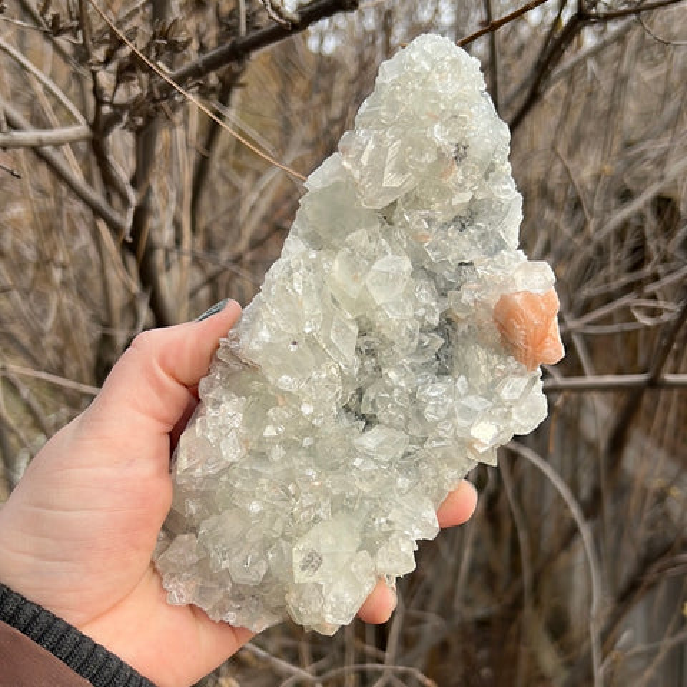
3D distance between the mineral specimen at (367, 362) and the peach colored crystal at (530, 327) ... 5 cm
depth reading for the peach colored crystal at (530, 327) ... 33 cm
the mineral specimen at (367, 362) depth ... 34 cm
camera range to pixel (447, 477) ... 35 cm
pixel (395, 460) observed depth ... 34 cm
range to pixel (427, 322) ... 34 cm
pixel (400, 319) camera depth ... 33 cm
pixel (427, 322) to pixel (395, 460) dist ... 4 cm
